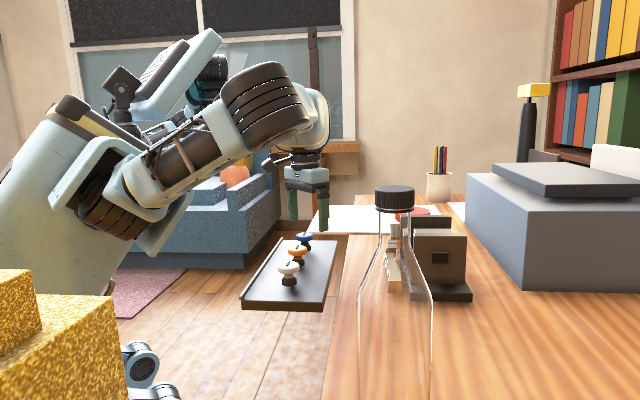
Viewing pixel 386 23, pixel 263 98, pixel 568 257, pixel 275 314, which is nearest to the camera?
pixel 263 98

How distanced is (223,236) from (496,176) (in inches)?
78.23

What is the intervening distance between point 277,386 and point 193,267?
1.396m

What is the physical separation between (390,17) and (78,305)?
340.1 centimetres

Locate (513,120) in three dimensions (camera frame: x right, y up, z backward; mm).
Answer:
(1663, 683, -3304)

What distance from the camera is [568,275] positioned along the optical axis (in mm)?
681

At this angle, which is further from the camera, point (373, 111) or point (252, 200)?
point (373, 111)

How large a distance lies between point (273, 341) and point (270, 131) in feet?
5.364

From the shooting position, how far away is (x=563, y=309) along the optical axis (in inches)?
24.81

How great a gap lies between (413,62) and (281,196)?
1.693m

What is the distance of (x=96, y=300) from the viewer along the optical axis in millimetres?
410

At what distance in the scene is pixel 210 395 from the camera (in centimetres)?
154.6

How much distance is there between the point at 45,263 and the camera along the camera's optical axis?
68.0cm

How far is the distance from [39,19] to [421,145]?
376.7 cm

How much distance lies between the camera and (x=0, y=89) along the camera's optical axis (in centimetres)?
370.7

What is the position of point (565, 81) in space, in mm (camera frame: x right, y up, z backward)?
(1154, 557, -1807)

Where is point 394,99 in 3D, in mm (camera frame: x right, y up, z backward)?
(657, 886, -3389)

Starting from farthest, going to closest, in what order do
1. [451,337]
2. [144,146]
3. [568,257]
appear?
[144,146] > [568,257] > [451,337]

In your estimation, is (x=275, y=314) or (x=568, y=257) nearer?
(x=568, y=257)

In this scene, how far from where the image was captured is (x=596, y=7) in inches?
61.14

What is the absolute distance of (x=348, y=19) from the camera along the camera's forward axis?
127.30 inches

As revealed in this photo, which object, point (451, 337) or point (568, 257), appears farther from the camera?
point (568, 257)

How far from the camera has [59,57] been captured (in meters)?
3.689
